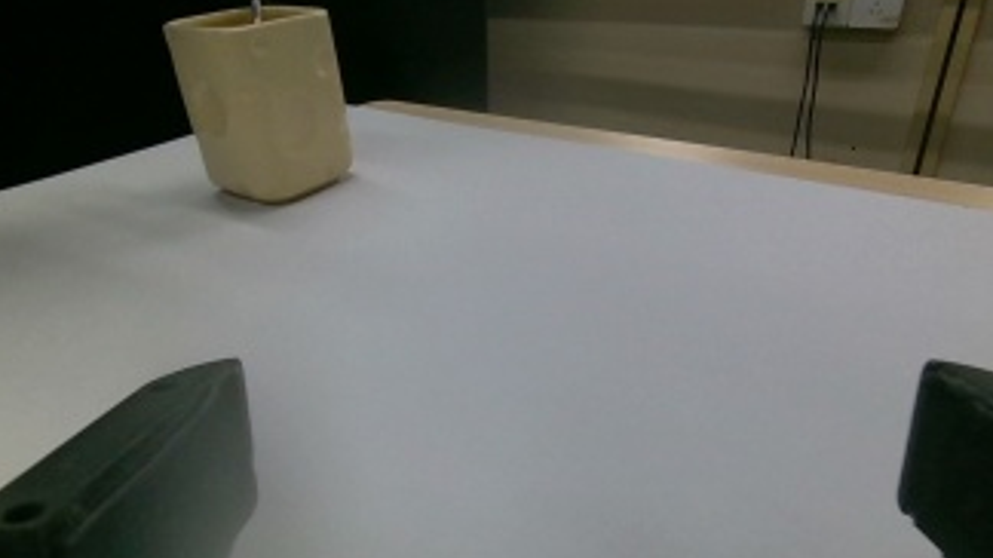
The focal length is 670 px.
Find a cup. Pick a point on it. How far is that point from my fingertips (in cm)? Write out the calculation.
Where the fingertips would meet: pixel (566, 375), depth: about 11.2 cm
Cup: pixel (262, 99), depth: about 39.9 cm
Ahead = object depth - fingertip depth = 39.9 - 11.2 = 28.7 cm
Right of the fingertips: about -16.0 cm
Down from the fingertips: about -14.9 cm
Total distance = sqrt(ahead^2 + right^2 + down^2) = sqrt(28.7^2 + (-16.0)^2 + (-14.9)^2) = 36.1 cm
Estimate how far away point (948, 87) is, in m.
1.248
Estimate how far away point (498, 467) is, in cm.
22.1
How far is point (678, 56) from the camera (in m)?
1.492
